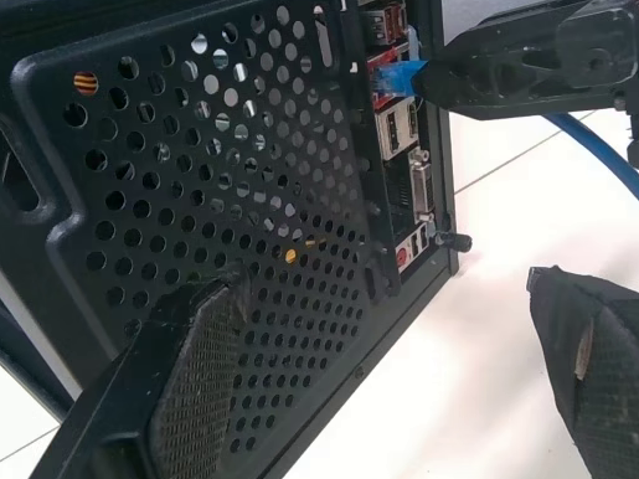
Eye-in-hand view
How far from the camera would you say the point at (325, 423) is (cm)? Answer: Approx. 20.6cm
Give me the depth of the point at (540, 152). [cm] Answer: Approx. 36.6cm
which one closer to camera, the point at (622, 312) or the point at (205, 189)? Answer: The point at (622, 312)
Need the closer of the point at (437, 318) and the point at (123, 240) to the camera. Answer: The point at (123, 240)
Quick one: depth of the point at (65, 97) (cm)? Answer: Approx. 10.6cm
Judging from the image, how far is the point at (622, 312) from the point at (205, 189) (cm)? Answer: Approx. 10.4cm
